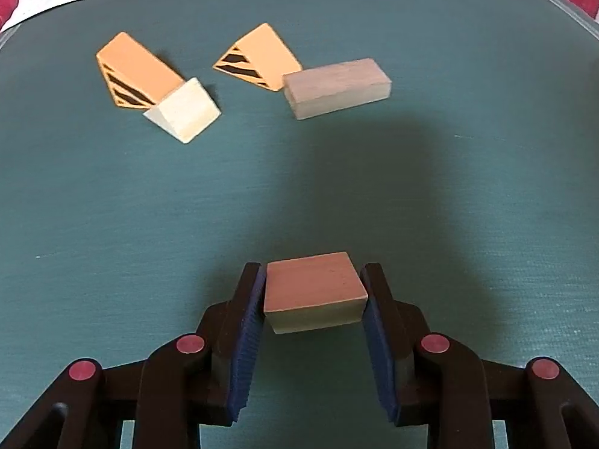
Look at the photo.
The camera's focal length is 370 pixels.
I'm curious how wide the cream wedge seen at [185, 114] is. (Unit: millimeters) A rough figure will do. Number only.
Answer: 33
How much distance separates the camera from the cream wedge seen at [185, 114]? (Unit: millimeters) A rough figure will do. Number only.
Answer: 199
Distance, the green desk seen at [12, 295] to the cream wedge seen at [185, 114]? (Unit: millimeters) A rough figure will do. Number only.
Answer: 140
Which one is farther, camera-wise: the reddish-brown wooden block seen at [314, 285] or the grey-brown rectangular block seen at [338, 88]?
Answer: grey-brown rectangular block
